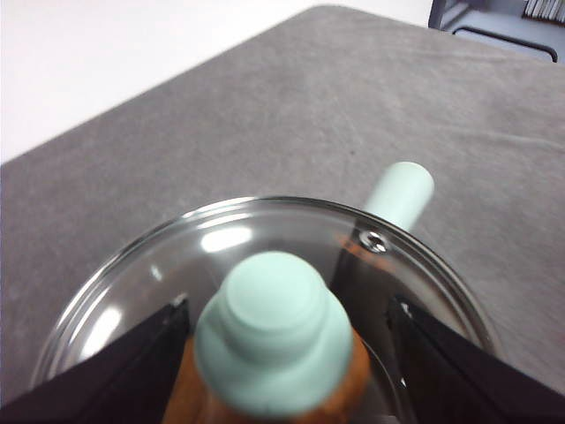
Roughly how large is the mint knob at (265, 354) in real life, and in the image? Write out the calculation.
Real size ~ 4.4 cm
Opposite edges: (228, 406), (321, 278)
Apparent size = sqrt((321 - 228)**2 + (406 - 278)**2) = 158 px
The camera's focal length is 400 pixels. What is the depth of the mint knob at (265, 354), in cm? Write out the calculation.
Distance from the camera = focal length * real size / apparent size = 400 * 4.4 / 158 = 11.1 cm
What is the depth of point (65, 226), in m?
0.37
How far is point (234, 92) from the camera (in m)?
0.53
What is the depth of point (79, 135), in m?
0.47
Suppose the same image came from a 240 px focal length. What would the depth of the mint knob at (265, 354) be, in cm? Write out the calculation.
Distance from the camera = focal length * real size / apparent size = 240 * 4.4 / 158 = 6.7 cm
